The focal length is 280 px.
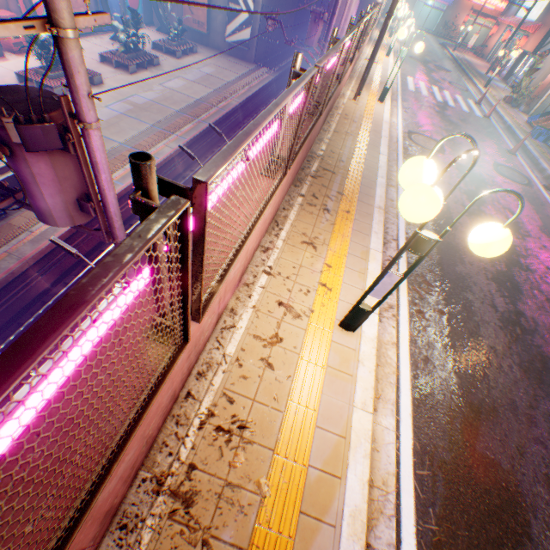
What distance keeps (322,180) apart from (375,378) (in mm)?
4122

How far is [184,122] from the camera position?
61.3 feet

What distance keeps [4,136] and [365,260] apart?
16.3 ft

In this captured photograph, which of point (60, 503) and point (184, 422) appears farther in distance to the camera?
point (184, 422)

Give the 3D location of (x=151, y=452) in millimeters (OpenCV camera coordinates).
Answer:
(-1035, 1490, 2309)

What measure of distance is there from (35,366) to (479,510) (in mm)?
4107

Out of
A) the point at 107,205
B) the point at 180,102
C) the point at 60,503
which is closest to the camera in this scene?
the point at 60,503

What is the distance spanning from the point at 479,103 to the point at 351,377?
2007 cm

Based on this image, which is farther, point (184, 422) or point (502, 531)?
point (502, 531)

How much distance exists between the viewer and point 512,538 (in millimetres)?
2746

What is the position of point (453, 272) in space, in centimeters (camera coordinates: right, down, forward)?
(342, -4, 528)

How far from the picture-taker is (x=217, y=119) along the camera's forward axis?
20125 mm

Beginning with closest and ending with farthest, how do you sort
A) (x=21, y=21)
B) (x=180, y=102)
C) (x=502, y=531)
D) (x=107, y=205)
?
(x=21, y=21) < (x=502, y=531) < (x=107, y=205) < (x=180, y=102)

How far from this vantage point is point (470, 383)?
3.78 m

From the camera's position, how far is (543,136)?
12523 mm

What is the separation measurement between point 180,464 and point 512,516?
11.3 ft

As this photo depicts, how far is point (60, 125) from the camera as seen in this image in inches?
131

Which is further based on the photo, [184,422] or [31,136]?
[31,136]

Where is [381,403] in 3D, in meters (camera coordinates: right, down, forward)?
(1.28, 1.54, 3.29)

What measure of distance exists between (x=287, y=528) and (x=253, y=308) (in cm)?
210

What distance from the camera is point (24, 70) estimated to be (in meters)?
16.8

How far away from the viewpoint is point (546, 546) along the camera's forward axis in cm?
277

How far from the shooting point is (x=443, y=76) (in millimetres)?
19500
